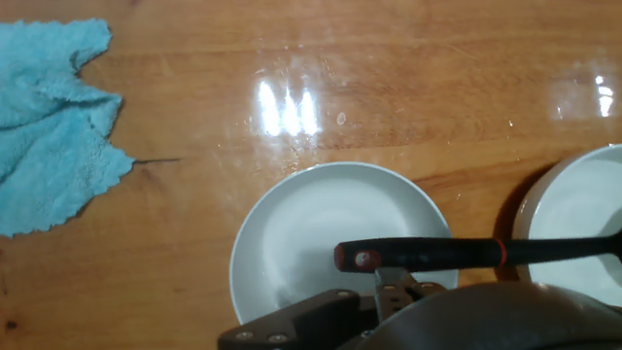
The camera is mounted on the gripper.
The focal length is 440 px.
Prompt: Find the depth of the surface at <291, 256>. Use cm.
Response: 42.0

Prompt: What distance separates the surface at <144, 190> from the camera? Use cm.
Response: 42.8

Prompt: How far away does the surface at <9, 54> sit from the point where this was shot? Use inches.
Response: 16.3

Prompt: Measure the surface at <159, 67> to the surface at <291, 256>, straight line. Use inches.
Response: 8.8

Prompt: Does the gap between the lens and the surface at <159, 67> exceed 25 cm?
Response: yes

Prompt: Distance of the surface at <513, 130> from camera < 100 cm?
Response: yes

